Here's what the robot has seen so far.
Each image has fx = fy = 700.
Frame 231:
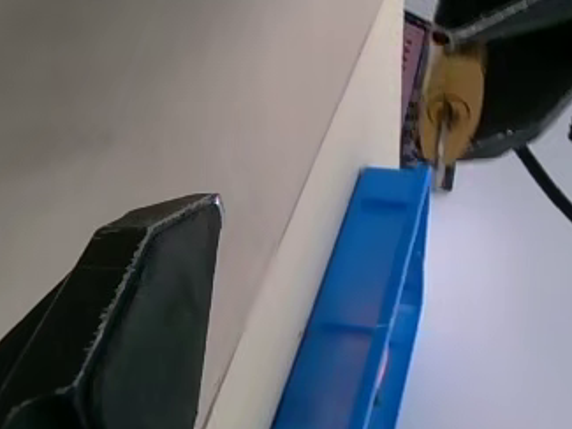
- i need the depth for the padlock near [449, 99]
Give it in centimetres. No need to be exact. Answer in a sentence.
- From the lens, the padlock near [449, 99] is about 11 centimetres away.
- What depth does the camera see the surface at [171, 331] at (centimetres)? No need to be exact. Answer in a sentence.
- Seen from the camera, the surface at [171, 331] lies at a depth of 8 centimetres.
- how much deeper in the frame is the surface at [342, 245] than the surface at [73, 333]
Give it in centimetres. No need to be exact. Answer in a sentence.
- The extra depth of the surface at [342, 245] over the surface at [73, 333] is 47 centimetres.
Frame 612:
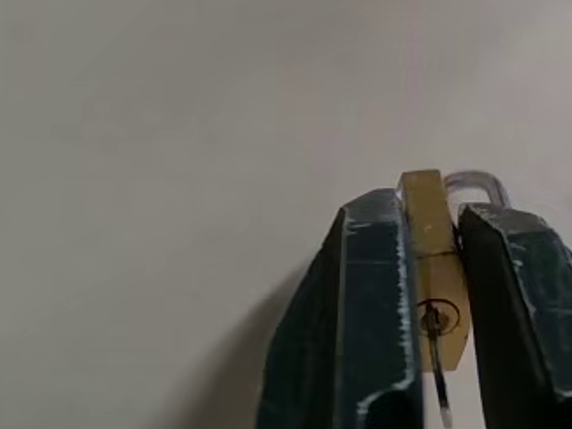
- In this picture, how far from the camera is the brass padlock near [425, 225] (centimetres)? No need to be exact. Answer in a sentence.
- The camera sees the brass padlock near [425, 225] at a depth of 10 centimetres.
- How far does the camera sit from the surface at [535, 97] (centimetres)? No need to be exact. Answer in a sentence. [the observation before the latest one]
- Seen from the camera, the surface at [535, 97] lies at a depth of 15 centimetres.
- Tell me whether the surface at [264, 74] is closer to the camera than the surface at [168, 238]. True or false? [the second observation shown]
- false
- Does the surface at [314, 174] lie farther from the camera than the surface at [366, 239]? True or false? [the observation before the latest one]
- false
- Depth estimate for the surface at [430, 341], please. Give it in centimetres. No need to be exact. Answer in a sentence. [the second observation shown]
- As far as I can tell, the surface at [430, 341] is 10 centimetres from the camera.
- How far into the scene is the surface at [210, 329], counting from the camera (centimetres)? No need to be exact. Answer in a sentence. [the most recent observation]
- The surface at [210, 329] appears at a camera distance of 11 centimetres.
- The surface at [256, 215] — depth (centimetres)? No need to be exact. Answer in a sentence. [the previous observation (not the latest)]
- From the lens, the surface at [256, 215] is about 34 centimetres away.
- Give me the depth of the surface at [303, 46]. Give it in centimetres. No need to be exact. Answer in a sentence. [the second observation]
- Measured from the camera, the surface at [303, 46] is 14 centimetres away.
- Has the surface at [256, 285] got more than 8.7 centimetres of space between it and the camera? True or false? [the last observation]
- true
